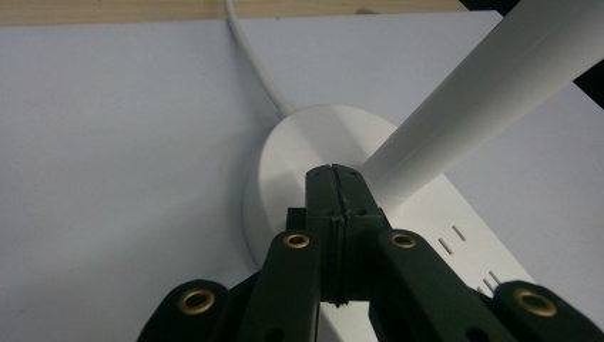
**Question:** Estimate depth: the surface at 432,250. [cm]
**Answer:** The depth is 6.8 cm.

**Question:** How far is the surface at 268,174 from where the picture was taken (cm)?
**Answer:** The surface at 268,174 sits about 12.3 cm away.

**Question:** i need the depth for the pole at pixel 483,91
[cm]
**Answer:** It's about 7.9 cm away.

